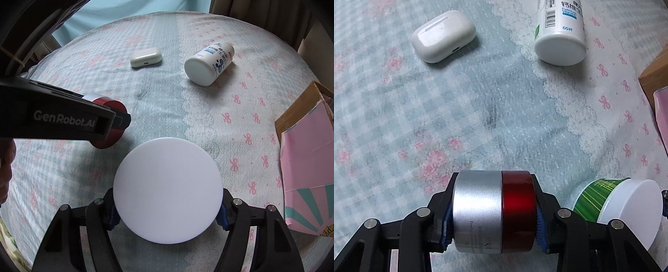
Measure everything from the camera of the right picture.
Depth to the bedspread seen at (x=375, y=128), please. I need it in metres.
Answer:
0.134 metres
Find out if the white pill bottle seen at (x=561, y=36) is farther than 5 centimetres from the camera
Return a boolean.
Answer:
True
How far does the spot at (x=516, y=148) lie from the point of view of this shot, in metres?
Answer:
0.151 metres
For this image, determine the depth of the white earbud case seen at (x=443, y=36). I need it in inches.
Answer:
5.4 inches
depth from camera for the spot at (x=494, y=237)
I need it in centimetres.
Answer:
8.0 centimetres
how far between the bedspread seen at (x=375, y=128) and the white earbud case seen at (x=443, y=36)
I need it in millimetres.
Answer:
101 millimetres
